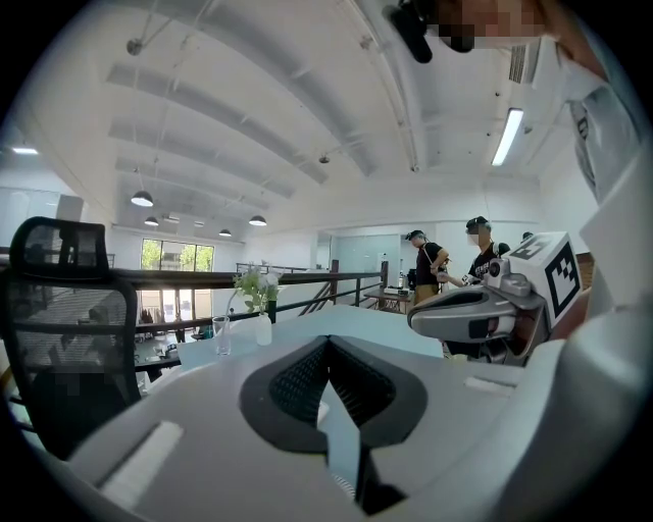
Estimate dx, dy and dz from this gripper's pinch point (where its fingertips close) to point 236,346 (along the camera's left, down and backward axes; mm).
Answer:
(350, 276, -382)

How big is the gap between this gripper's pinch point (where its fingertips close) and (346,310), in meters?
1.078

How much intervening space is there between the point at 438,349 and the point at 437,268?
166.8 cm

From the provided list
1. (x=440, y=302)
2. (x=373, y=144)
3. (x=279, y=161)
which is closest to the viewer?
(x=440, y=302)

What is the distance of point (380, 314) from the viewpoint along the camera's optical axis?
1.042 metres

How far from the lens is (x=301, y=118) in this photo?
220.8 centimetres

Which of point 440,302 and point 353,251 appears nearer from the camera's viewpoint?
point 440,302

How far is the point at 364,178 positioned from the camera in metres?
3.769

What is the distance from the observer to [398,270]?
15.144 ft

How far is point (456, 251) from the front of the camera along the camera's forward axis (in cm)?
273.1

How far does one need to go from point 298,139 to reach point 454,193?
356.6 centimetres

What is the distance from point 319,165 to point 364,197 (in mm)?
1461

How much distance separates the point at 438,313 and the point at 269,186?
522.6 centimetres

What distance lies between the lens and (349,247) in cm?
537.9

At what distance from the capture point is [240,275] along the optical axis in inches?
20.71

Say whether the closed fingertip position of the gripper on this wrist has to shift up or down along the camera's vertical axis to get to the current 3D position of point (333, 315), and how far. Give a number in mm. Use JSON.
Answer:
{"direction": "down", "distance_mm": 320}

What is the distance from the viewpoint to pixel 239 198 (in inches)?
185.70

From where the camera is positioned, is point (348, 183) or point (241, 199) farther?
point (241, 199)

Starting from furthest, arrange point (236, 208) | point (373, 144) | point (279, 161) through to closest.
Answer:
1. point (236, 208)
2. point (279, 161)
3. point (373, 144)

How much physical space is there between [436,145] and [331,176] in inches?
112.01

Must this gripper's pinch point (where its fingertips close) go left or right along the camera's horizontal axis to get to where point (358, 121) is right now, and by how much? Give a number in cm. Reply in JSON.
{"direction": "right", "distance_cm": 57.7}

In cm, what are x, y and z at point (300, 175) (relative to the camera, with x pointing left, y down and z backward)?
(74.6, -244.0, -410.5)

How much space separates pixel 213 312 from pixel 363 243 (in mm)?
5961

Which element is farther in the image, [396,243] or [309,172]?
[396,243]

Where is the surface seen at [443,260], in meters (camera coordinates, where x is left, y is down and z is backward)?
(-1.558, 0.008, -1.765)

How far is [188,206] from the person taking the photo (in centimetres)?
426.6

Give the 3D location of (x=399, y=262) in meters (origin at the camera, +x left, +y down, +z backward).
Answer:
(-2.326, 0.084, -4.625)
